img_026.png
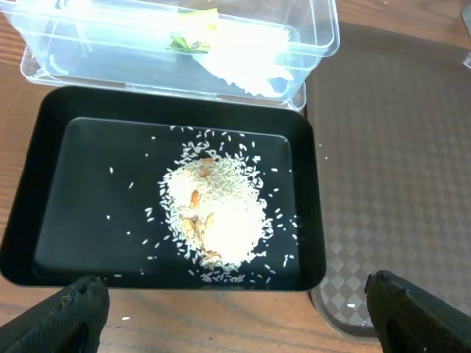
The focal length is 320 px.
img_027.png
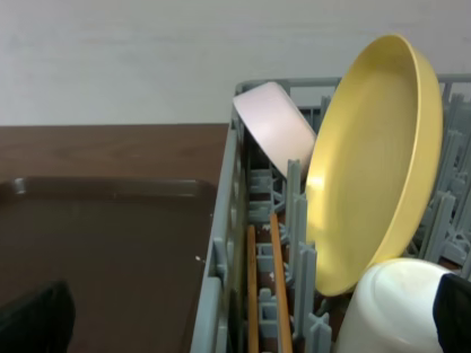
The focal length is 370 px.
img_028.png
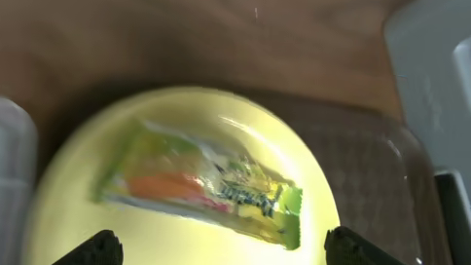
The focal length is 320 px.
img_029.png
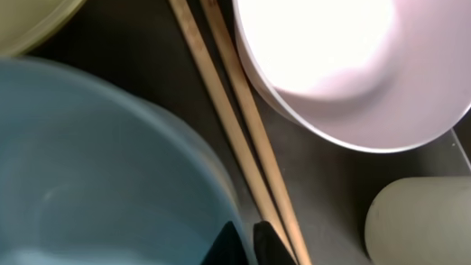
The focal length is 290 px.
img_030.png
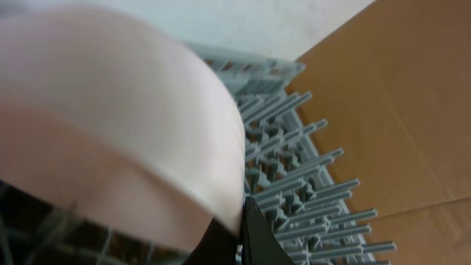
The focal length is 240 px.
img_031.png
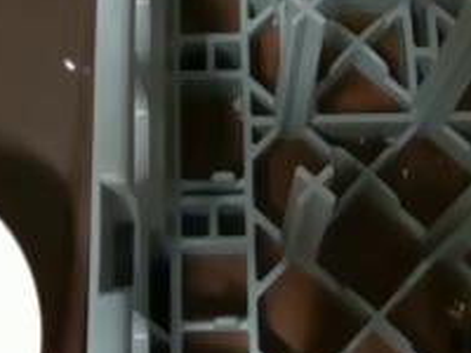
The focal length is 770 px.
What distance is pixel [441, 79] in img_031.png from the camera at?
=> about 263 millimeters
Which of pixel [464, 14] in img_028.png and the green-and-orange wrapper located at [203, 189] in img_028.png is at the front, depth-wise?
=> the green-and-orange wrapper located at [203, 189] in img_028.png
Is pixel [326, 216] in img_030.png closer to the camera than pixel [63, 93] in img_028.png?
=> nope
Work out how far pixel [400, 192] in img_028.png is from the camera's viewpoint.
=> about 271 millimeters
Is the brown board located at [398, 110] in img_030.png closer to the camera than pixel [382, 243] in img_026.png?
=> nope
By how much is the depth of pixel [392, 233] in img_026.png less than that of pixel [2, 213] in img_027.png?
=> 71 millimeters
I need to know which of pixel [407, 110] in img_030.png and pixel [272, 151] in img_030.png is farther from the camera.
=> pixel [407, 110] in img_030.png
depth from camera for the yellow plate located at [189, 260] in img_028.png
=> about 192 millimeters
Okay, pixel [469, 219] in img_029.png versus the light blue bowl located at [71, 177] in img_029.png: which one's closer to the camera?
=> pixel [469, 219] in img_029.png
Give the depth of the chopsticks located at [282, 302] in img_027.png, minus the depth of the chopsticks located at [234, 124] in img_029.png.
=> 129 millimeters
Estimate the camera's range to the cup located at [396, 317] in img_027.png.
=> about 155 millimeters
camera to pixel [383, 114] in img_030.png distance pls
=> about 483 millimeters
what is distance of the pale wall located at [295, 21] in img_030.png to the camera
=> about 435 millimeters
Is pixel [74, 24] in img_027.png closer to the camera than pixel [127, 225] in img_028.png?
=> nope
